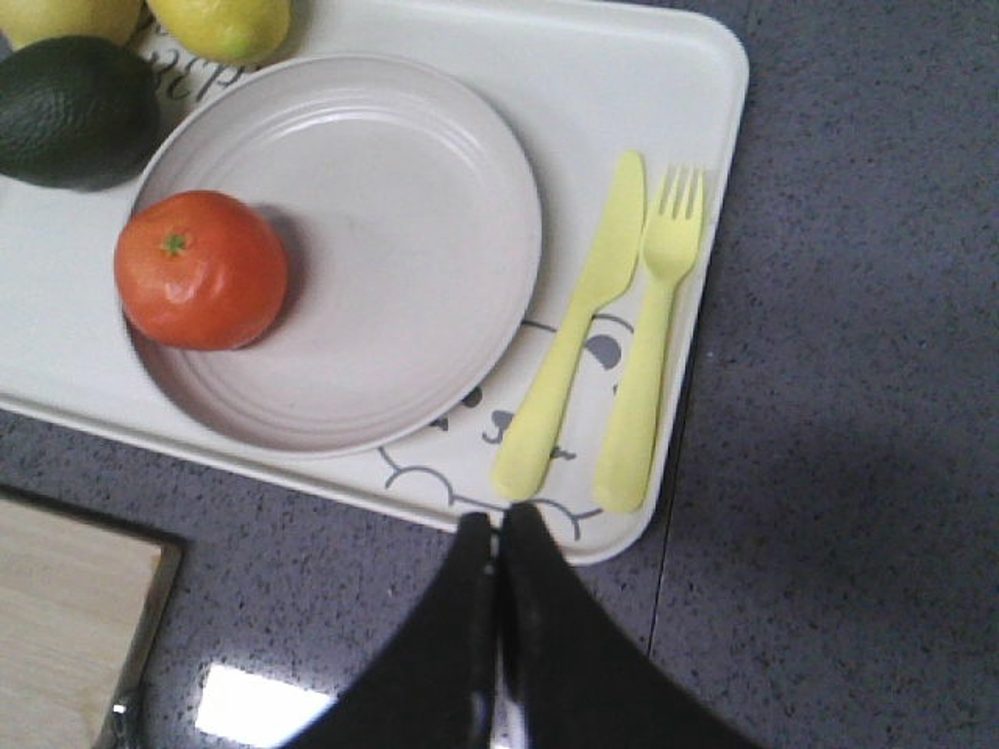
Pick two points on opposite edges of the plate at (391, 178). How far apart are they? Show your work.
True span ≈ 20.0 cm
Opposite edges: (331, 455), (341, 55)
Span in pixels = √((341 - 331)² + (455 - 55)²) = 400 px
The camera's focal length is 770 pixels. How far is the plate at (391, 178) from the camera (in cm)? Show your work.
Distance from the camera = focal length × true span / span in pixels = 770 × 20.0 / 400 = 38.5 cm
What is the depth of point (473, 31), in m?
0.40
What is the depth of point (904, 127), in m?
0.36
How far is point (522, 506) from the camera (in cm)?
11.4
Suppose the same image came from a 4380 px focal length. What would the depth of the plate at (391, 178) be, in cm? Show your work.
Distance from the camera = focal length × true span / span in pixels = 4380 × 20.0 / 400 = 219.0 cm
